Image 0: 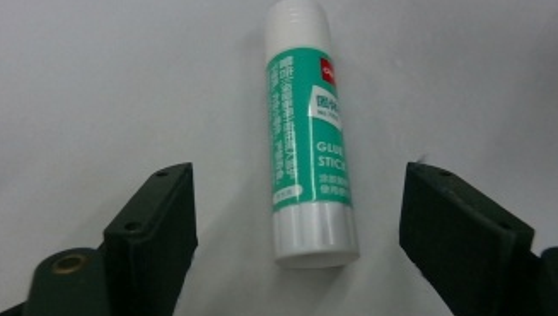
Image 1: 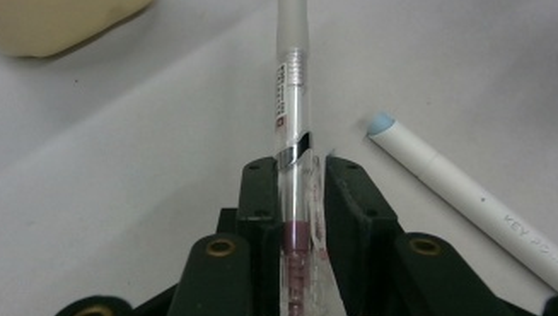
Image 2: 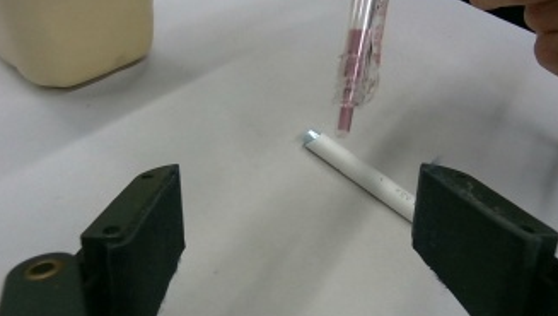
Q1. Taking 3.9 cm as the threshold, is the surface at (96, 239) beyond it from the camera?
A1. Yep.

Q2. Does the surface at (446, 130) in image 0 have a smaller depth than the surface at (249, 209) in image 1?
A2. Nope.

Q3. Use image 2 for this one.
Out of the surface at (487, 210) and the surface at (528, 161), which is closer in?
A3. The surface at (487, 210).

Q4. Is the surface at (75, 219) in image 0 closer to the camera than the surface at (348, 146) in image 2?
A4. Yep.

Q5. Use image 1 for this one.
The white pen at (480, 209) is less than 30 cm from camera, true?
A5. Yep.

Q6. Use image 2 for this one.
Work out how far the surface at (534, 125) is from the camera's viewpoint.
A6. 30 cm.

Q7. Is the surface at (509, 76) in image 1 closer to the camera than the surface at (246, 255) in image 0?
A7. Nope.

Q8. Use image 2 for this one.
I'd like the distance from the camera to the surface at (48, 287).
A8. 6 cm.

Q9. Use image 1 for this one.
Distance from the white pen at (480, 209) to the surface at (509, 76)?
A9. 9 cm.

